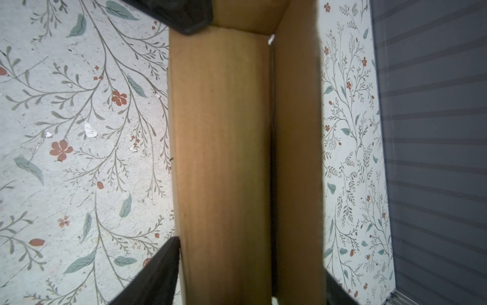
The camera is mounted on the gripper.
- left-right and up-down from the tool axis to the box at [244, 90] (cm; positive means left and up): [-0.3, 7.5]
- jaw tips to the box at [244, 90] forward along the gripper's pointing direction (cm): 2.2
